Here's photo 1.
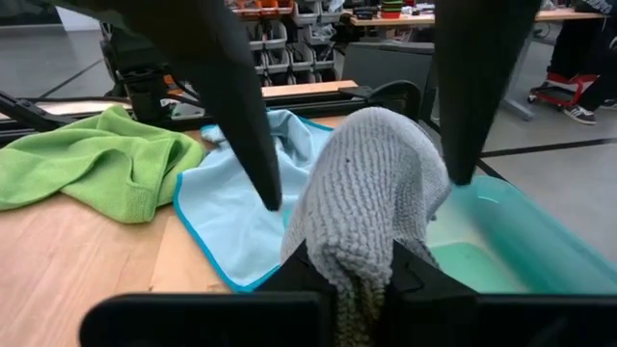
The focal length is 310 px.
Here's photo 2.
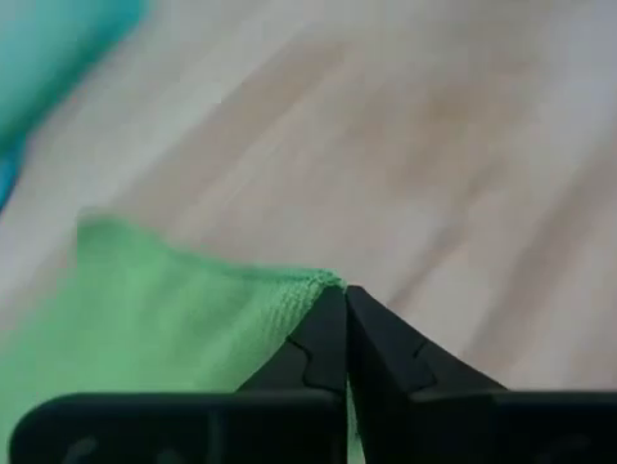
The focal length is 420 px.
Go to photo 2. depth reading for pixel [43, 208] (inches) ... 11.0
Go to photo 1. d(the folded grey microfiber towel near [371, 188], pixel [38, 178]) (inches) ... 17.4
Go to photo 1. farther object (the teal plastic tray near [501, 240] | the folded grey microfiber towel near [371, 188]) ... teal plastic tray
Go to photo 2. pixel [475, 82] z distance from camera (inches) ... 12.1
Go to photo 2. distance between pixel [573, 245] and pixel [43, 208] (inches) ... 13.4
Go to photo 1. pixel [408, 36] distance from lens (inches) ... 84.1
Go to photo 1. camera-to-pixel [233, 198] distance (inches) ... 13.3
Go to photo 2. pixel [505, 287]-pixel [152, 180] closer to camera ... pixel [505, 287]
